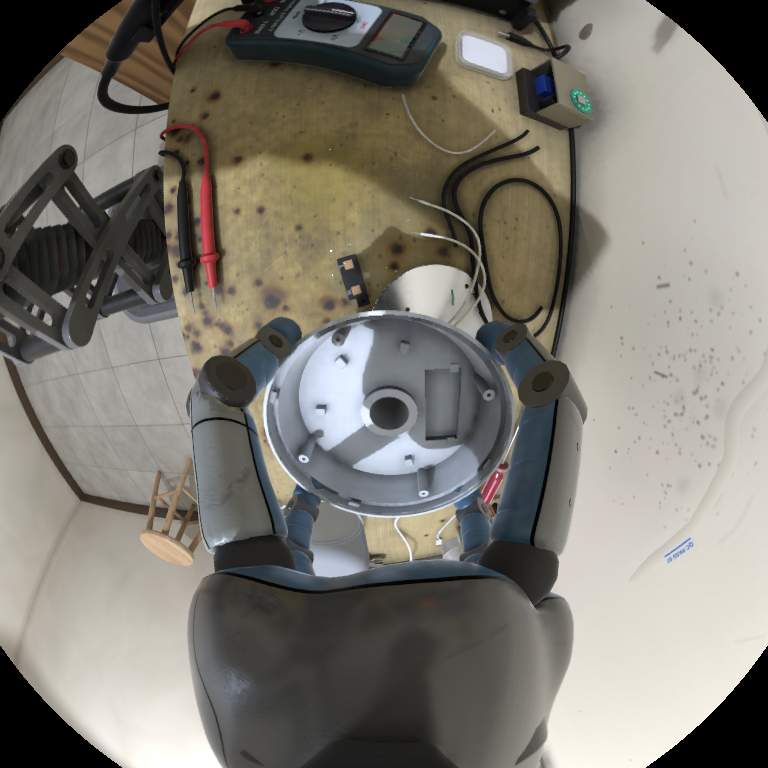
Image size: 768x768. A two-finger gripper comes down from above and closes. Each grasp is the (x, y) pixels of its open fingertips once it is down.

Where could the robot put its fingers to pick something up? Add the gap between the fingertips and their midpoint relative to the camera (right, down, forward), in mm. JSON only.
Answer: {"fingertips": [[478, 86], [481, 29]], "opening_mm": 77, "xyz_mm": [76, -257, 97]}

